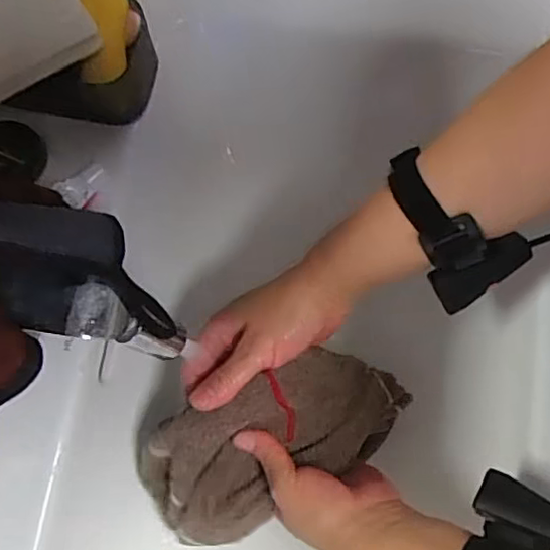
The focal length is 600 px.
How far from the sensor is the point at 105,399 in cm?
49.9

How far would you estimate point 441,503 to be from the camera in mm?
477

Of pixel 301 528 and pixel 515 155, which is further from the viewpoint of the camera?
pixel 301 528

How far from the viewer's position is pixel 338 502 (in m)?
0.390

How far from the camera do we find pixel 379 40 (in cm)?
56.5

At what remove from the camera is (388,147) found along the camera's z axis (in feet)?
1.990

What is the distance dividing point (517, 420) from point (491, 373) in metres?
0.044

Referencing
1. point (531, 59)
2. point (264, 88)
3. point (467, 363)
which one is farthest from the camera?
point (264, 88)

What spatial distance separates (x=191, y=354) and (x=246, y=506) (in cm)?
11.9

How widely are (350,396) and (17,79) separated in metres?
0.335

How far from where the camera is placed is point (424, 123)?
0.594m

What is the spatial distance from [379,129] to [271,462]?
0.344 meters

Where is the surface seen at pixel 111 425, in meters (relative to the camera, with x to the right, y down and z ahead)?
(-0.134, 0.125, 0.506)

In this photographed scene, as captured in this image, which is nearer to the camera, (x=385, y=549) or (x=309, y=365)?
(x=385, y=549)

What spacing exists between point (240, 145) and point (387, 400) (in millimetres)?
282

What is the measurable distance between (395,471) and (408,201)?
0.248m

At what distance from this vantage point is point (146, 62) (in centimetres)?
52.3

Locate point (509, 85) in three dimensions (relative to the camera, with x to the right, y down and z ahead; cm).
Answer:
(13.2, -10.6, 33.7)

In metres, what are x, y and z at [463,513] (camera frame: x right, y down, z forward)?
(0.154, 0.194, 0.468)

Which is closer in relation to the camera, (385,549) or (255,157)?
(385,549)

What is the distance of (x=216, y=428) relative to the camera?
421mm

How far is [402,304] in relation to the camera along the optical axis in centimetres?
50.7

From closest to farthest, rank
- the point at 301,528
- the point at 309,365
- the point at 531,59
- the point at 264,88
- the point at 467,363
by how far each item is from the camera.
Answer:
1. the point at 531,59
2. the point at 301,528
3. the point at 309,365
4. the point at 467,363
5. the point at 264,88
